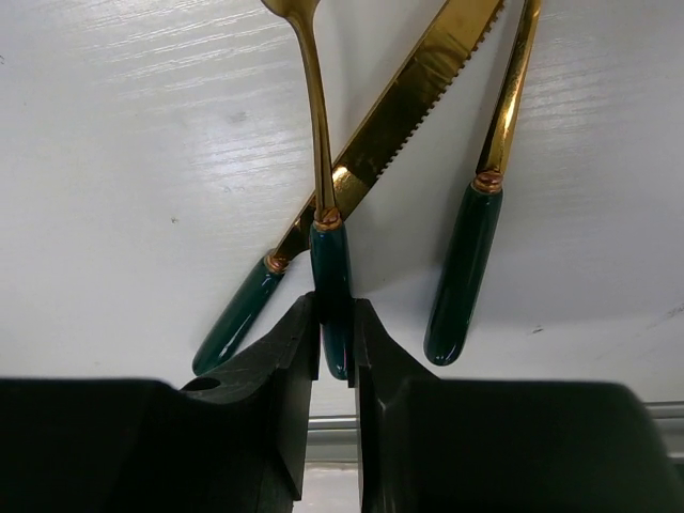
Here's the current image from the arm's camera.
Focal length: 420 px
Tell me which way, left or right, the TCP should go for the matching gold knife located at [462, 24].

right

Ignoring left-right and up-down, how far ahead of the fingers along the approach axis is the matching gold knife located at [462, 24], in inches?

0.7

